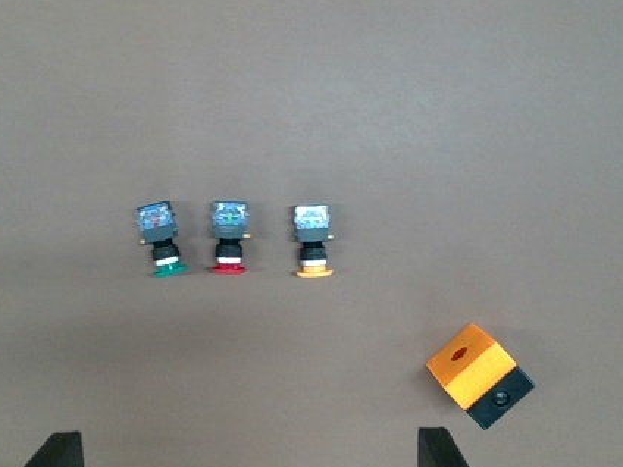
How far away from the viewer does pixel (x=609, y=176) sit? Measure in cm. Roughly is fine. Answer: 64
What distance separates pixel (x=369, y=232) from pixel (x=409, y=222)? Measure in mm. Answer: 45
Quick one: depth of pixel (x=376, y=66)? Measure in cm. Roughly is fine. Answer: 61
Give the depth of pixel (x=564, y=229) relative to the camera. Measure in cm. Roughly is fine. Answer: 65
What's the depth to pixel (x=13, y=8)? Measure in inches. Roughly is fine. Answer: 23
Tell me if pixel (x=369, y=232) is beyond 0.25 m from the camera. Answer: yes
